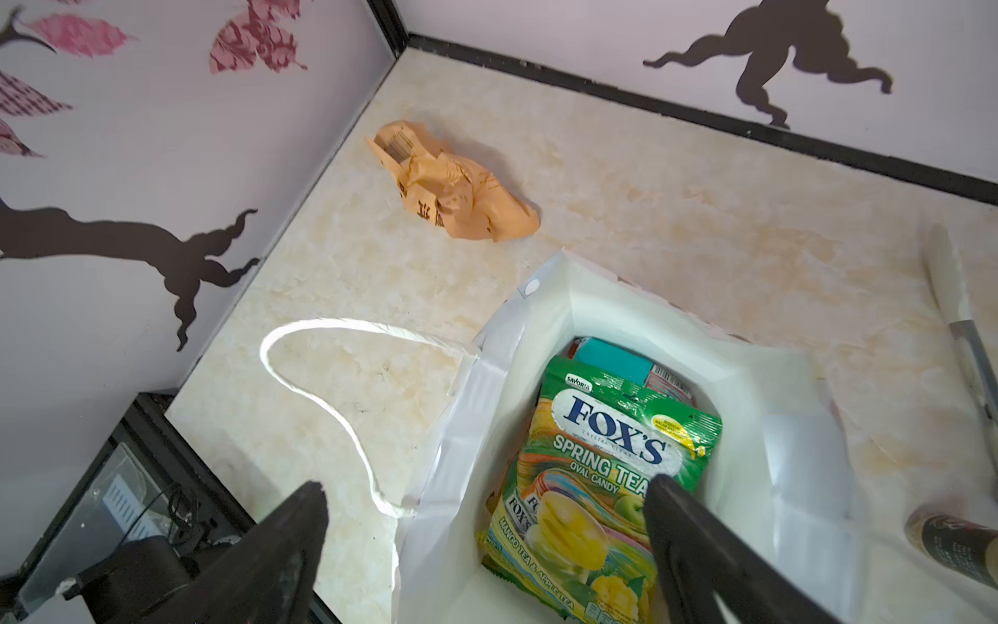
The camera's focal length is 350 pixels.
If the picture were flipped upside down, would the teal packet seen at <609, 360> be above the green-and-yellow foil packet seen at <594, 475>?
no
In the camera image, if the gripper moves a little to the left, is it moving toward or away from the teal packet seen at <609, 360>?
away from
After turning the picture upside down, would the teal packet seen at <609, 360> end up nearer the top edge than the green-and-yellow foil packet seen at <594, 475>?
no
